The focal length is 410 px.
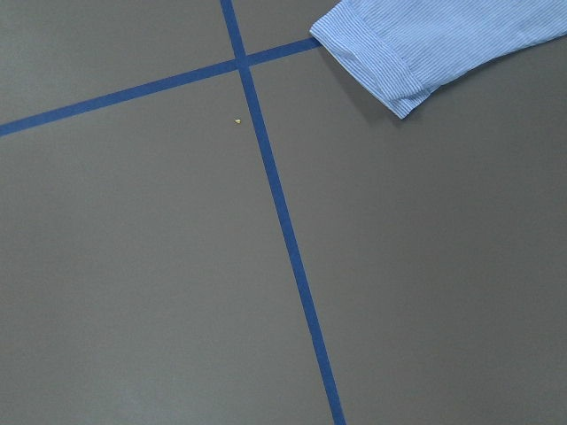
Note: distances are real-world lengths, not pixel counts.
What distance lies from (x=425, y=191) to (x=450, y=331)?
0.128 m

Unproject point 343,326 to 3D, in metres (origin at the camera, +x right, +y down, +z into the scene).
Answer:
(0.054, 0.101, 0.374)

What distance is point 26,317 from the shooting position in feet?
1.243

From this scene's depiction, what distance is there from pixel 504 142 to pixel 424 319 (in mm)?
174

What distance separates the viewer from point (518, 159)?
0.368m

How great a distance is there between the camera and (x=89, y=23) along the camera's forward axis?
0.373 m

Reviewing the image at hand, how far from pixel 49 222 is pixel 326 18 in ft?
1.021

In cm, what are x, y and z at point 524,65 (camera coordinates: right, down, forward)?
(21.5, -13.3, 36.7)

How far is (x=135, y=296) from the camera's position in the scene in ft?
1.235

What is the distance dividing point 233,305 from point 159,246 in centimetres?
8.6

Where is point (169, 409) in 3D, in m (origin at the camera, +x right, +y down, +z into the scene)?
(-0.105, 0.179, 0.378)

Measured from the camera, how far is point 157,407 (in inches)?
14.87

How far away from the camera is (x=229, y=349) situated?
37.6cm

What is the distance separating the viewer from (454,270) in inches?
14.61

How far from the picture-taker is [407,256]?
0.372 m

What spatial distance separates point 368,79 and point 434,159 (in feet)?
0.305

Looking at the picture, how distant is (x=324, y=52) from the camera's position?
0.370m

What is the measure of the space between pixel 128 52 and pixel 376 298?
0.317 meters
